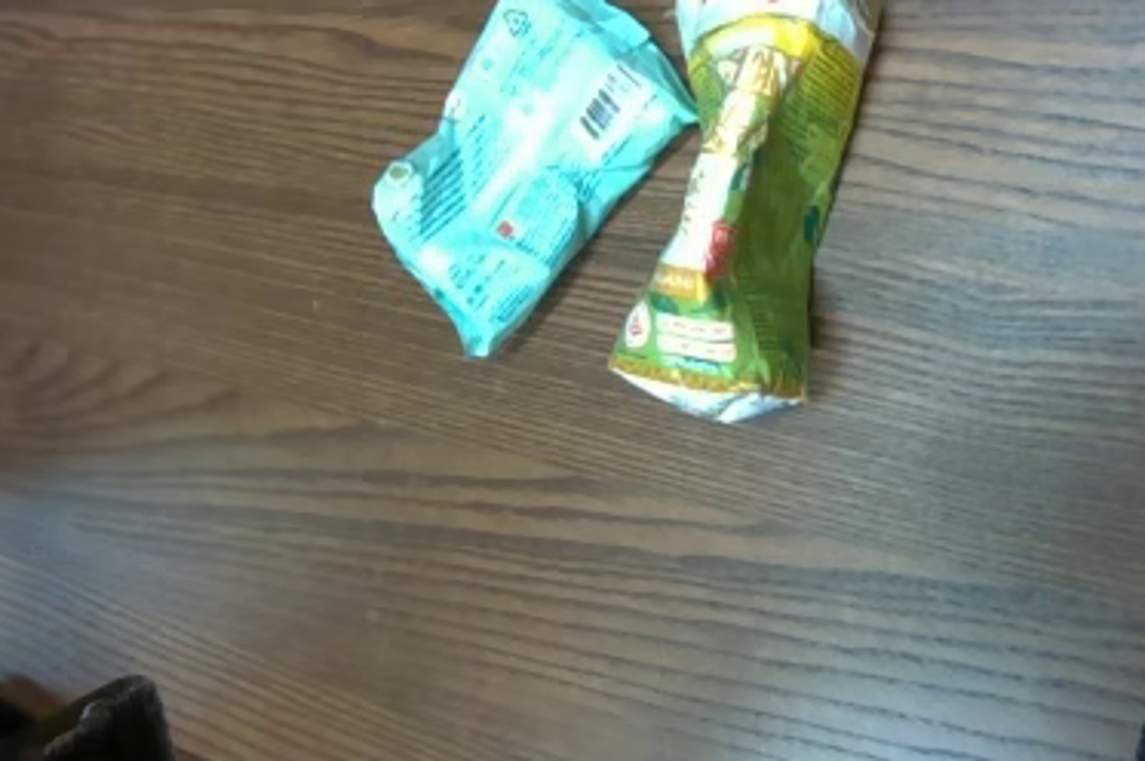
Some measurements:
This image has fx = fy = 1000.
Query: I'm wondering whether the teal packet is less wide than 2 inches. True or false?
Result: false
Query: Determine the length of the teal packet.
Result: 4.5 inches
Query: the depth at the teal packet?
Result: 13.2 inches
